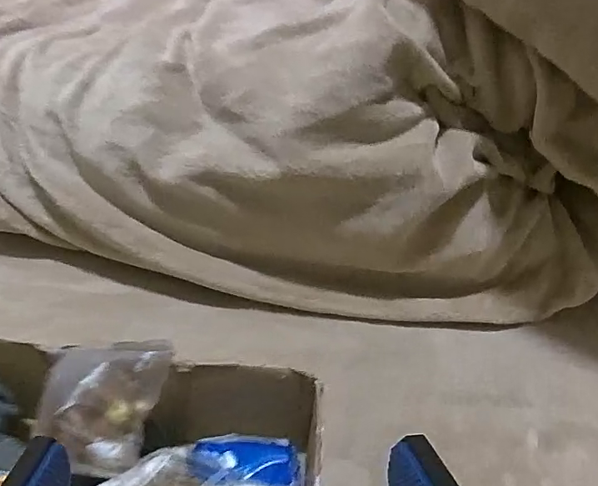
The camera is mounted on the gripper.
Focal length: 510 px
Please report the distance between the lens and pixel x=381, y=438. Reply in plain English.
11.7 inches.

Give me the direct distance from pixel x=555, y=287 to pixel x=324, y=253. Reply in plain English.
Approximately 7.6 inches.

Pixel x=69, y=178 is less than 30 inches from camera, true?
yes

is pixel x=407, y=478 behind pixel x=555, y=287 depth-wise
no

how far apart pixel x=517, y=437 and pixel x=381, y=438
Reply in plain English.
Best guess: 3.6 inches.

